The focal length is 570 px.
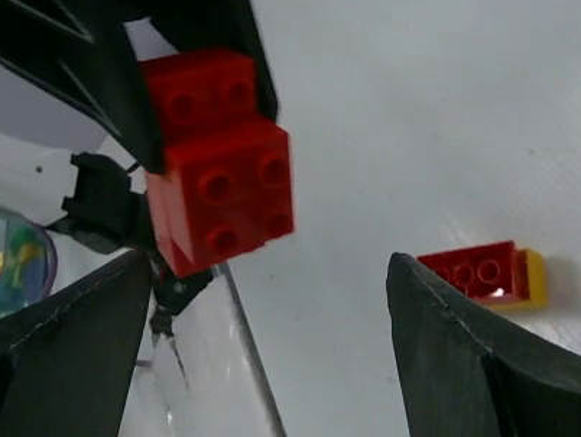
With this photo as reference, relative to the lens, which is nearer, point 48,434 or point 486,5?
point 48,434

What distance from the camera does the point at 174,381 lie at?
59.6cm

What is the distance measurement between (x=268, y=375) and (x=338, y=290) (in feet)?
0.338

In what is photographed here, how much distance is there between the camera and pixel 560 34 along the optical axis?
36.4cm

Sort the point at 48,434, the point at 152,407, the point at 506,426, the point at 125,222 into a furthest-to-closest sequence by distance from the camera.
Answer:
the point at 152,407 > the point at 125,222 > the point at 48,434 > the point at 506,426

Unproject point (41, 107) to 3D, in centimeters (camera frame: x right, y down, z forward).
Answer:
(-36.4, -16.2, 81.7)

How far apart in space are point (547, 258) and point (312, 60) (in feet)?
1.044

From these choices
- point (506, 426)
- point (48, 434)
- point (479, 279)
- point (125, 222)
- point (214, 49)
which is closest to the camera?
point (506, 426)

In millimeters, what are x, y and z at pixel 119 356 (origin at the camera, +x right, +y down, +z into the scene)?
(-37, 30, 125)

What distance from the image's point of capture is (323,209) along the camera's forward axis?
49.5cm

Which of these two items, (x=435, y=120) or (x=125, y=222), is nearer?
(x=435, y=120)

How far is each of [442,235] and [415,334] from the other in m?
0.291

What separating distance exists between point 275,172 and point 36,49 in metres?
0.083

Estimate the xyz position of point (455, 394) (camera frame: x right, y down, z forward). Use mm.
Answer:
(25, 27, 88)

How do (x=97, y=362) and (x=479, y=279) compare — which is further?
(x=479, y=279)

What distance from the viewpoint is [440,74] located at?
43.3 centimetres

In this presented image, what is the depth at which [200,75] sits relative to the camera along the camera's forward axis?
0.498 feet

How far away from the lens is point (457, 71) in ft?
1.380

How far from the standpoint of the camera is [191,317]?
23.46 inches

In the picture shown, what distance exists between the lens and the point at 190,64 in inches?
6.13

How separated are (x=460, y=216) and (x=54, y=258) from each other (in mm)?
618

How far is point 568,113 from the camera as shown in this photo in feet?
1.138

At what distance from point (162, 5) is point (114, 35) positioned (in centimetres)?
4.5
